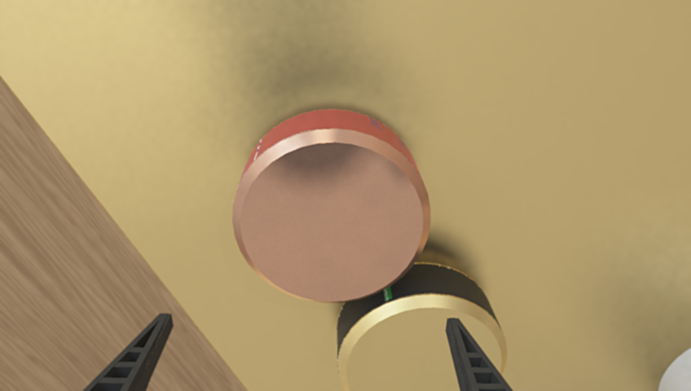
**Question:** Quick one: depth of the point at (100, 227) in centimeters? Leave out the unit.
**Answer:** 129.6

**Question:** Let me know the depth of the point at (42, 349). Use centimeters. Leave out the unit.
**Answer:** 146.2

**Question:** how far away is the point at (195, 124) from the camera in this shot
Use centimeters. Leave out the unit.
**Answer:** 23.2

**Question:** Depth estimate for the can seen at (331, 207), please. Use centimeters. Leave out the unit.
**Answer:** 21.4

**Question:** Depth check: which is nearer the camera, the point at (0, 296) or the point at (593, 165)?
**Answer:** point at (593, 165)

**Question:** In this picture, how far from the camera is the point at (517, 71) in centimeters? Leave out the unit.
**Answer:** 22.7

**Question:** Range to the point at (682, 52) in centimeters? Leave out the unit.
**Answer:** 22.5

